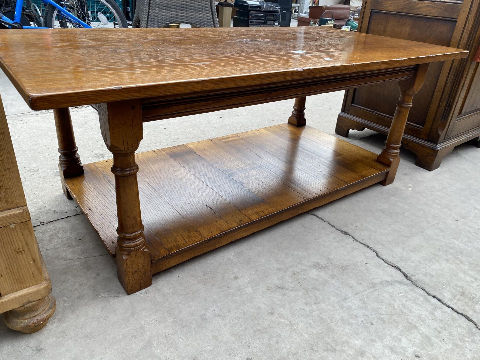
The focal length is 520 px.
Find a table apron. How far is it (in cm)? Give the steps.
Position in the image: (264, 94)
Edges: (93, 106), (415, 72)
Span in pixels = sqrt((415 - 93)^2 + (106 - 72)^2) = 324 px
True span ≈ 82.8 cm
Distance = focal length * true span / span in pixels = 520 * 82.8 / 324 = 132.9 cm
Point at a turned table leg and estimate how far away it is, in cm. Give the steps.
Position in the image: (127, 192)
Edges: (118, 101), (136, 291)
Span in pixels = sqrt((136 - 118)^2 + (291 - 101)^2) = 191 px
True span ≈ 45.6 cm
Distance = focal length * true span / span in pixels = 520 * 45.6 / 191 = 124.1 cm
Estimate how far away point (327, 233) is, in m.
1.635
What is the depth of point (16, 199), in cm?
112.5
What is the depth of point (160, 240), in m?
1.416
